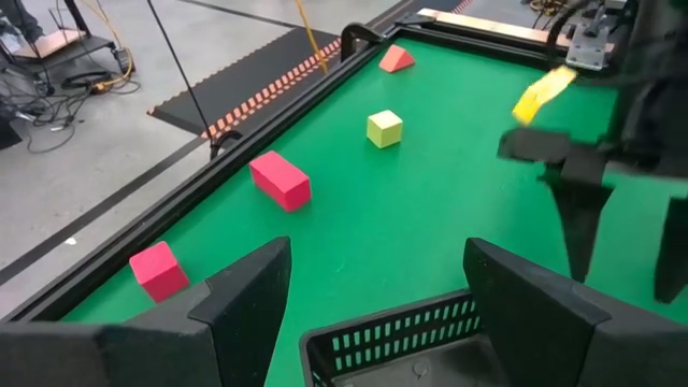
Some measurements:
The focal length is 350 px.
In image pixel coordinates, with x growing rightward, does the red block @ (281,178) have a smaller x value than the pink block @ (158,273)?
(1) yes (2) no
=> (2) no
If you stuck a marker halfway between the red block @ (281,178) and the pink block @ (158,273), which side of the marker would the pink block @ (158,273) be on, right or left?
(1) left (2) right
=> (1) left
